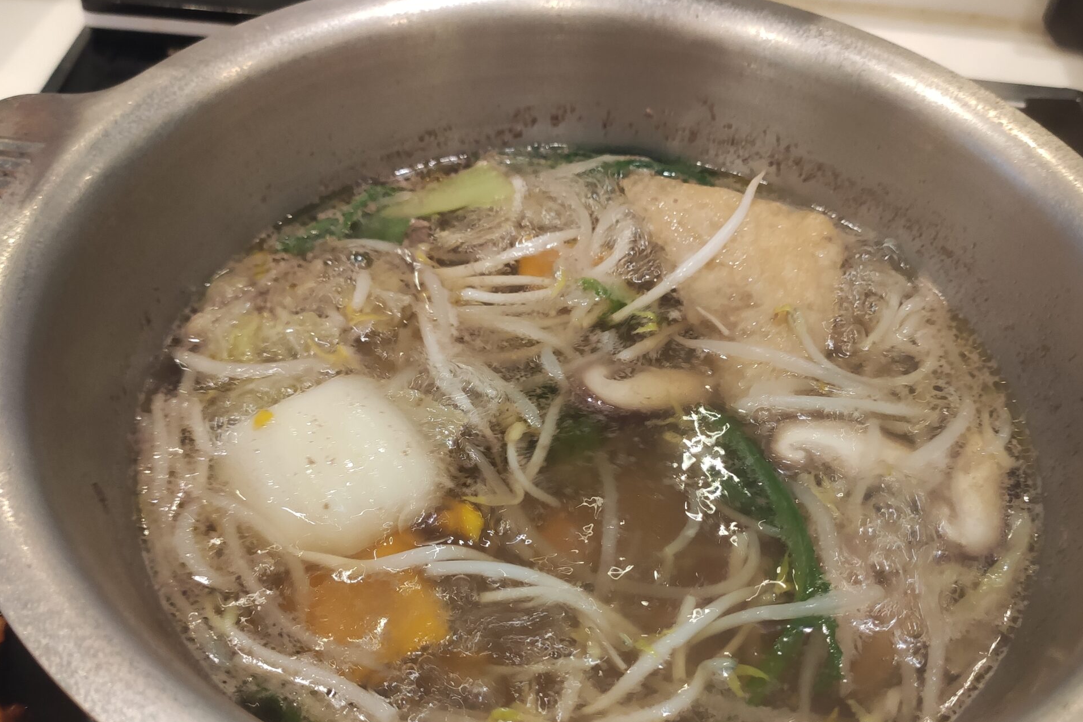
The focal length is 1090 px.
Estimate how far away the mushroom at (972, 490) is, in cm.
22.2
